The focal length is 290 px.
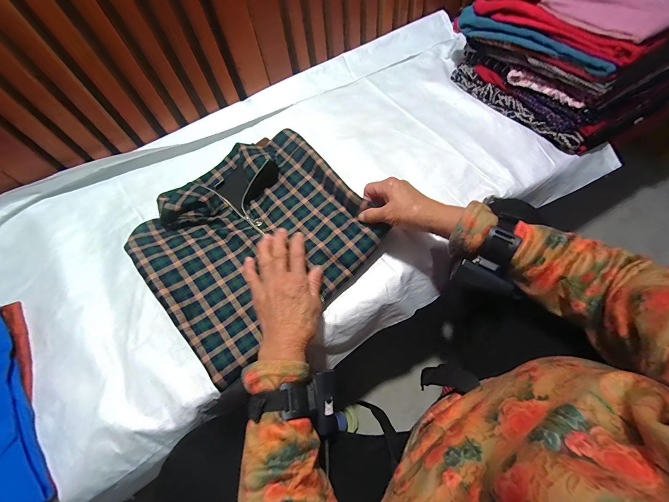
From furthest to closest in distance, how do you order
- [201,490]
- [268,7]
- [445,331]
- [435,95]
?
[445,331] → [435,95] → [268,7] → [201,490]

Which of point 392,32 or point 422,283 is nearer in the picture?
point 422,283

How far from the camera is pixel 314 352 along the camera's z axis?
456mm

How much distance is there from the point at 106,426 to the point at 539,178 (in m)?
0.78

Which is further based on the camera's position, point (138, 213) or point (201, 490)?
point (138, 213)

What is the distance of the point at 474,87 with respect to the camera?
0.60m

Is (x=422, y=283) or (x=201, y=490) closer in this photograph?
(x=201, y=490)

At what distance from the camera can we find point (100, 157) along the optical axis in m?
0.53

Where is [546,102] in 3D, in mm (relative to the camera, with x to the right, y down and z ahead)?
(392, -275, 527)

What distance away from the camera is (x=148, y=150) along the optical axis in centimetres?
54.0

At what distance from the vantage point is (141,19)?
17.02 inches

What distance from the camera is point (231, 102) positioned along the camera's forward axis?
58.7 cm

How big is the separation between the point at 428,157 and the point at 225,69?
1.382 feet

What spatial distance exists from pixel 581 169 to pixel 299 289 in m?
0.58

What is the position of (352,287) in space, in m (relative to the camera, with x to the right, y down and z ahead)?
(0.029, 0.059, 0.461)

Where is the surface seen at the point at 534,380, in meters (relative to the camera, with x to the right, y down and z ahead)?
(0.169, 0.110, 0.242)

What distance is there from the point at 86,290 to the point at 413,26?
0.85 metres

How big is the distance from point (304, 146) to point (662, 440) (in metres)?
0.51

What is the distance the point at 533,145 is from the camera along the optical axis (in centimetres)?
55.1

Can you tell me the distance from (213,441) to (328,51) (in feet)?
2.48

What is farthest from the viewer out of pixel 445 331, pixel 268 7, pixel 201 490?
pixel 445 331

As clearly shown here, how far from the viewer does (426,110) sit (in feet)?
1.97

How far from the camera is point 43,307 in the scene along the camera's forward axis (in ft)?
1.45
